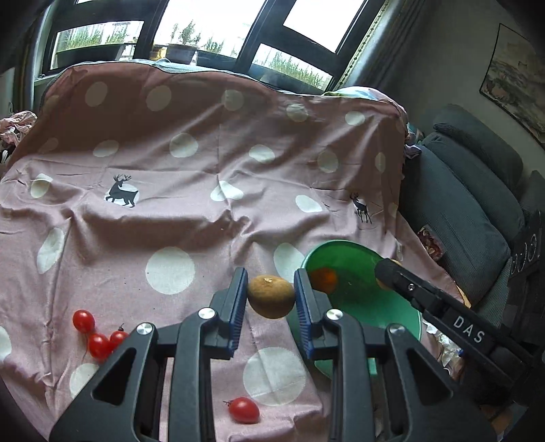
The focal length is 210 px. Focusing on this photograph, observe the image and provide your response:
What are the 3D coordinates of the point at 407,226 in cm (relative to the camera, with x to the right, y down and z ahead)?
(46.6, 1.4, 62.1)

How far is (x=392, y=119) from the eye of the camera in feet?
1.904

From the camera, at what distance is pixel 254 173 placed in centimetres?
48.0

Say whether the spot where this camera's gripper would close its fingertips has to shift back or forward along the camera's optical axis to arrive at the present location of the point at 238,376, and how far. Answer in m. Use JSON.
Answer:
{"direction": "forward", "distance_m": 0.048}

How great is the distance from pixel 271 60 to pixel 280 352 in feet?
4.612

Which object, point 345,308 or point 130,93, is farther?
point 130,93

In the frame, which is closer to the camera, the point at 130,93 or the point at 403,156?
the point at 130,93

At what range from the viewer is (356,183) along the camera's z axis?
23.24 inches

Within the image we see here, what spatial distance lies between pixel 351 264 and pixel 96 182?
1.594 feet

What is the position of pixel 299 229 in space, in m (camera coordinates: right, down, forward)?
(0.048, 0.013, 0.387)

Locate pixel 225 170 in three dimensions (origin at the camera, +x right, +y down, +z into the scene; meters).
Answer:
(-0.105, -0.116, 0.443)

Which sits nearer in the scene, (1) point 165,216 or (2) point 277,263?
(1) point 165,216

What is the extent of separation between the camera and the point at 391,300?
294 millimetres

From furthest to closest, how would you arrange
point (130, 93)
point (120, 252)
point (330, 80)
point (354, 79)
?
1. point (330, 80)
2. point (354, 79)
3. point (130, 93)
4. point (120, 252)

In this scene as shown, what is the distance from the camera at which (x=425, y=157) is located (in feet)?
2.329

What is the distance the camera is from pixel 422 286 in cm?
10.3

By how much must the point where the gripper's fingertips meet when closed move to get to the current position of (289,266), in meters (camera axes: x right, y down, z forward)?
(0.026, 0.035, 0.200)

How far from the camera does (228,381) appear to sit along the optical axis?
0.172 metres

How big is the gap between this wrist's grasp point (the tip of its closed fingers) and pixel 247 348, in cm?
13.4

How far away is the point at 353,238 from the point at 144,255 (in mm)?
418

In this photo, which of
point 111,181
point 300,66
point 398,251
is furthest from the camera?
point 300,66

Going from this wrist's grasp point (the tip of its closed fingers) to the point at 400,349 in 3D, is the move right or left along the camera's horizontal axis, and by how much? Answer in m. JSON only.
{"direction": "right", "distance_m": 0.045}

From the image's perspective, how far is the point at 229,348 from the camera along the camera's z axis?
6.7 cm

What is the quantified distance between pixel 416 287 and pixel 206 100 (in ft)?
1.874

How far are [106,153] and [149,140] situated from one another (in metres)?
0.111

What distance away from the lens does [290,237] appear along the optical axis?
0.361 m

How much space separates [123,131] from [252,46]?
923mm
